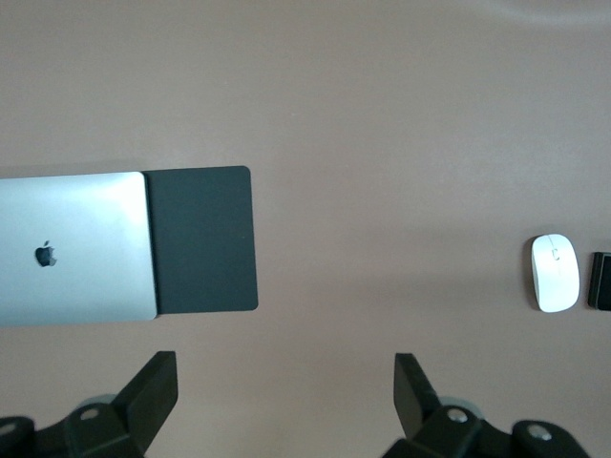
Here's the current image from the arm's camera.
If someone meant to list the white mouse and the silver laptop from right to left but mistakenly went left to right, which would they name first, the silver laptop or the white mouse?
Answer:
the silver laptop
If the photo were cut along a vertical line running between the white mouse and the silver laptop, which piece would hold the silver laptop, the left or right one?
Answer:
left
